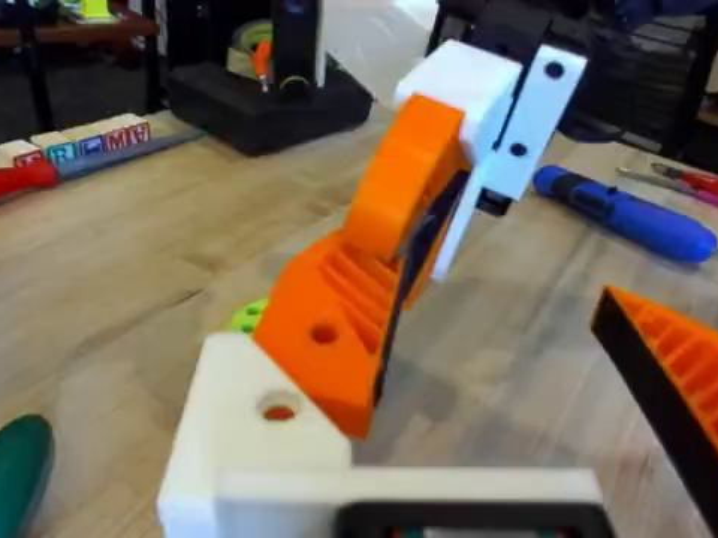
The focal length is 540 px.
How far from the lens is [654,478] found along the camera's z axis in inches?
14.01

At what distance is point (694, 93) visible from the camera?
1488 millimetres

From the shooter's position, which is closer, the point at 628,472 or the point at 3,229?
the point at 628,472

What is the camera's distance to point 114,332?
38.5cm

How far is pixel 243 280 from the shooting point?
0.456m

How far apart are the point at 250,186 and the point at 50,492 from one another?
0.375m

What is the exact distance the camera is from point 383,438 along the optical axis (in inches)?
13.63

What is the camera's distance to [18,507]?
0.257 m

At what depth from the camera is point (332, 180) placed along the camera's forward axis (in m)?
0.632

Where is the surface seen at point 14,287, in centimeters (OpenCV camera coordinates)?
(-26.2, 1.4, 40.8)

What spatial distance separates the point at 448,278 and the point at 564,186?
0.794ft

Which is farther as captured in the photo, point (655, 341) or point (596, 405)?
point (596, 405)

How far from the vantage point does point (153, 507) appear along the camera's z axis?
28.6 cm

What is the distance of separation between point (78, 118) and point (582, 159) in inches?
98.34

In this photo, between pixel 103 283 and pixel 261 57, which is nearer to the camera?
pixel 103 283

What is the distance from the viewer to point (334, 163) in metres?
0.670

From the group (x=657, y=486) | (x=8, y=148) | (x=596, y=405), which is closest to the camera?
(x=657, y=486)

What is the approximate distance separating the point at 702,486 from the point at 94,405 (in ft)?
1.058

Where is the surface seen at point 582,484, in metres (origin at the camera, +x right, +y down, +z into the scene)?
(0.035, 0.034, 0.086)

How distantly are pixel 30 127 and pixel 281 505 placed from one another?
2.854m

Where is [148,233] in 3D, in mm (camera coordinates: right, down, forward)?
(-191, -32, 490)

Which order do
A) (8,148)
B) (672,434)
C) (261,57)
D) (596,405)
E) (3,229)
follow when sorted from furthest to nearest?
(261,57) > (8,148) > (3,229) > (596,405) > (672,434)

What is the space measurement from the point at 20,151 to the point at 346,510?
56.9 centimetres
